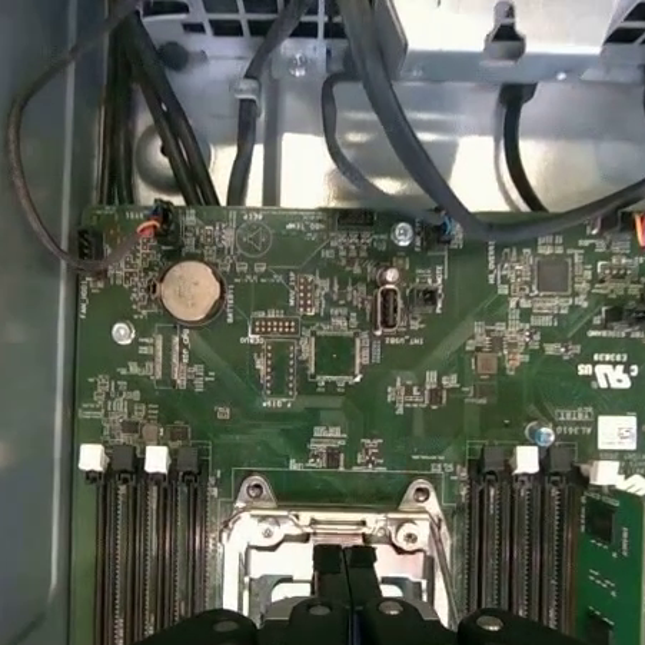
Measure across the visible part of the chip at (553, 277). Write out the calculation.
True size: about 1.2 cm
Opposite edges: (553, 256), (553, 292)
Size in pixels = 292 - 256 = 36 px
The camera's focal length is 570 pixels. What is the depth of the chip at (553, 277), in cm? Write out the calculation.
Distance = focal length * true size / size in pixels = 570 * 1.2 / 36 = 19.0 cm
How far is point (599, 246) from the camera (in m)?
0.19
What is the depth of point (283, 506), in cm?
18.8
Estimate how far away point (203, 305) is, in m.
0.19
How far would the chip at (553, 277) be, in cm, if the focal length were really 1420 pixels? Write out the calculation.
Distance = focal length * true size / size in pixels = 1420 * 1.2 / 36 = 47.3 cm
